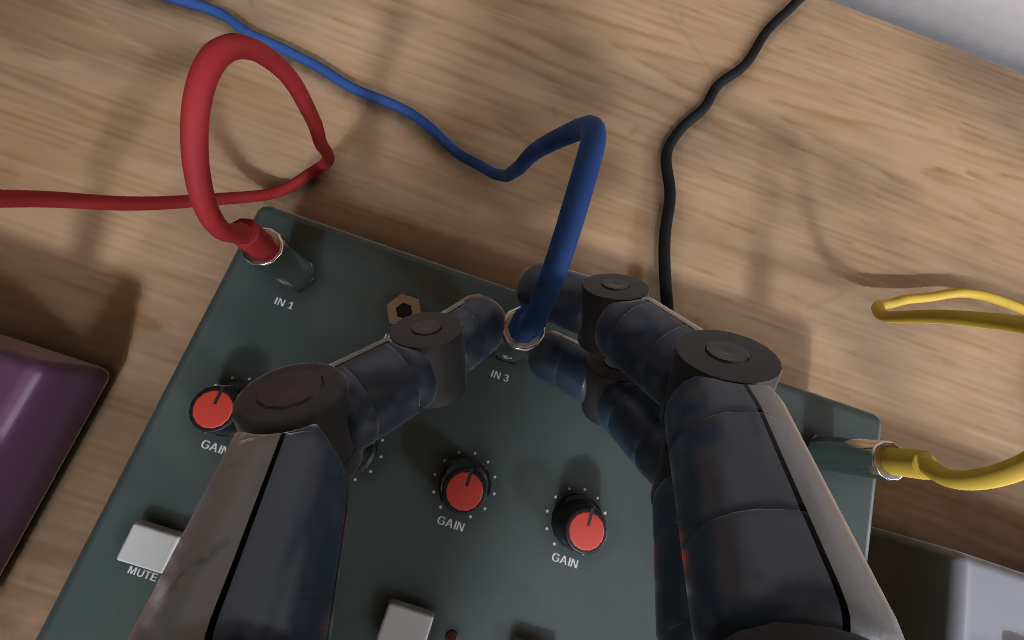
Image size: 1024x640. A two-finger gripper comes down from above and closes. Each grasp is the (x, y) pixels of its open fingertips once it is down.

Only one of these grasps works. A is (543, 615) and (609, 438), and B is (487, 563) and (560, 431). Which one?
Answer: A

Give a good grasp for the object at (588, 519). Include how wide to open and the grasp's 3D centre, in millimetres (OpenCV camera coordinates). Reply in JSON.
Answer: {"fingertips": [[538, 563], [609, 478]], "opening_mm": 39, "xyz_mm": [23, 73, 155]}

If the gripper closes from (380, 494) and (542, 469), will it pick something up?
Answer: Yes

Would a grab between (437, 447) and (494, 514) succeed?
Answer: Yes

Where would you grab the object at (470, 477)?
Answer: [[408, 485], [517, 479]]

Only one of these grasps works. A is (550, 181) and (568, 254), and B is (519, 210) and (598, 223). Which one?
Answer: B

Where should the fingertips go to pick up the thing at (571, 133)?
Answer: [[503, 192], [614, 199]]

